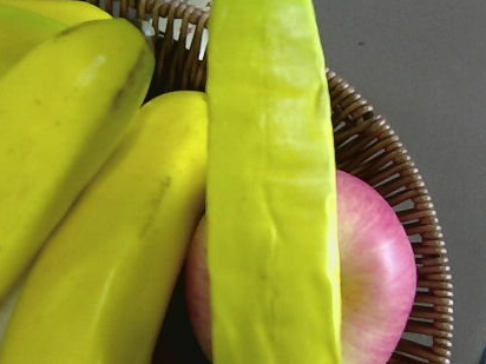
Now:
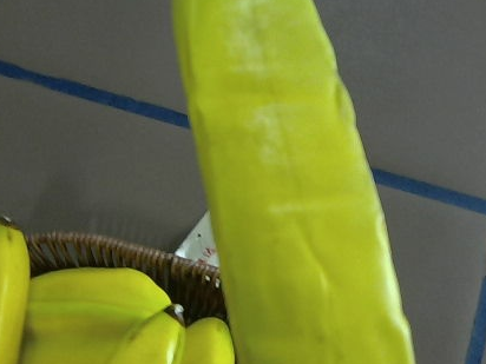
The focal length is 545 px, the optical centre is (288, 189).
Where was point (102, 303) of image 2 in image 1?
[28, 11]
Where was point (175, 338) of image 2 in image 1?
[134, 52]
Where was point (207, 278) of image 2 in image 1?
[191, 28]
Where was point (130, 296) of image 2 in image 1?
[74, 18]
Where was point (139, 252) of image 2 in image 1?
out of view
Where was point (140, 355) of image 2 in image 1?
[72, 53]
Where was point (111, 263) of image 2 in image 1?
out of view
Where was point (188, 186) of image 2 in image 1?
out of view
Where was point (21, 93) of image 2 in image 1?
out of view
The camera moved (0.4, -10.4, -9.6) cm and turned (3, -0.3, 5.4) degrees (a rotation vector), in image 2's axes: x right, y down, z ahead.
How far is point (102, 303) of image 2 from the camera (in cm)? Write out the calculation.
In image 1: (28, 11)
Lens distortion: small
With the camera's turn undone = (28, 11) rotated by (-3, 0.3, -5.4) degrees = (21, 67)
Parallax in y = 67 − 303 = -236 px
Pixels from centre = 67 − 189 = -122 px
Depth = (focal length × move down − pixels from centre × move ahead) ÷ parallax = (545 × (-10.4) − (-122) × (-9.6)) ÷ (-236) = (-5668 − 1171.2) ÷ (-236) = -6839.2 ÷ (-236) = 29.0 cm
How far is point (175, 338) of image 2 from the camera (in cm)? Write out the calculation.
In image 1: (134, 52)
Lens distortion: small
With the camera's turn undone = (134, 52) rotated by (-3, 0.3, -5.4) degrees = (128, 97)
Parallax in y = 97 − 338 = -241 px
Pixels from centre = 97 − 189 = -92 px
Depth = (focal length × move down − pixels from centre × move ahead) ÷ parallax = (545 × (-10.4) − (-92) × (-9.6)) ÷ (-241) = (-5668 − 883.2) ÷ (-241) = -6551.2 ÷ (-241) = 27.2 cm
